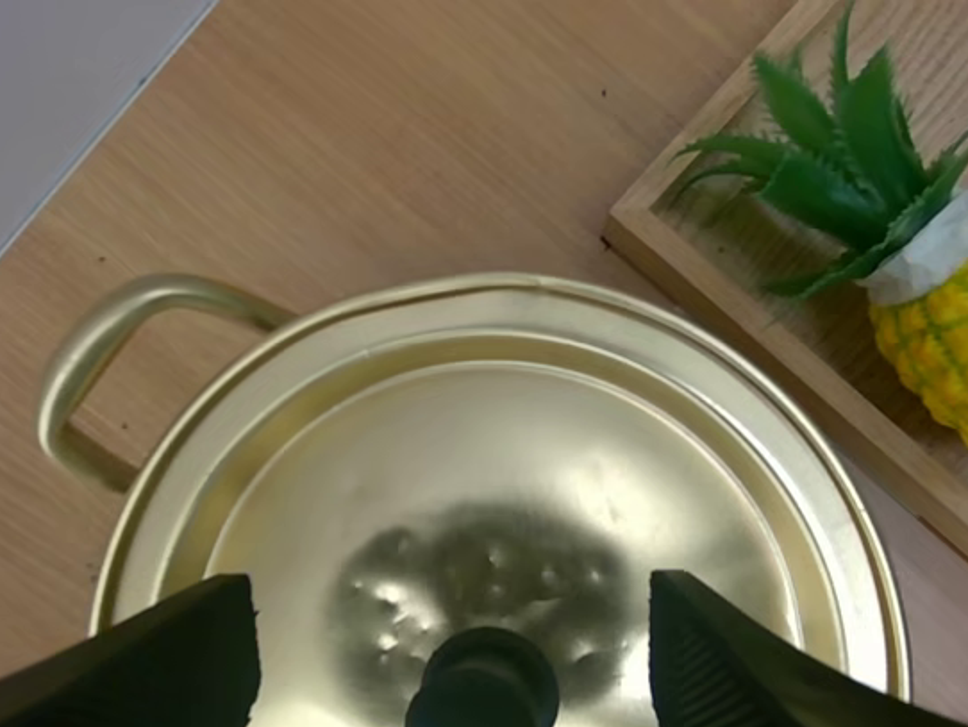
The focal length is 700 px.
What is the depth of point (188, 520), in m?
0.147
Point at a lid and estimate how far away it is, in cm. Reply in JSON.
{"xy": [438, 459], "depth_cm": 14.7}
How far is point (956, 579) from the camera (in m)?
0.211
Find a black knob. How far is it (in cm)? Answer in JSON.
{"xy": [483, 710], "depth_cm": 11.7}
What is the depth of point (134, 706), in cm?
8.1
